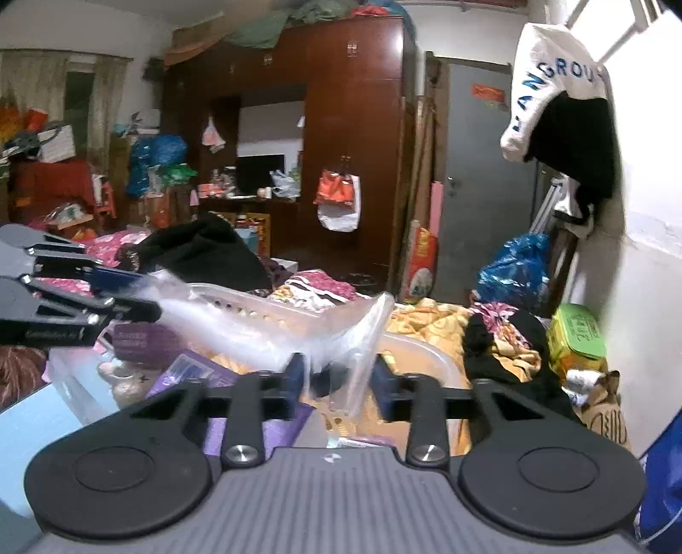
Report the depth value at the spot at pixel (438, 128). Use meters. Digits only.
2.33
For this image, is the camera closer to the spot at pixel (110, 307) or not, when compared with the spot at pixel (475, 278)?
yes
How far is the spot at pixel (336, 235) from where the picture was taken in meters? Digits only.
2.51
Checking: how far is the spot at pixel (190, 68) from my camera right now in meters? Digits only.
2.55
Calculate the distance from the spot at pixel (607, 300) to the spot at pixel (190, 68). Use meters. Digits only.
3.86
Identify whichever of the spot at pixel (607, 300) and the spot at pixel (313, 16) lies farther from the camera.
spot at pixel (313, 16)
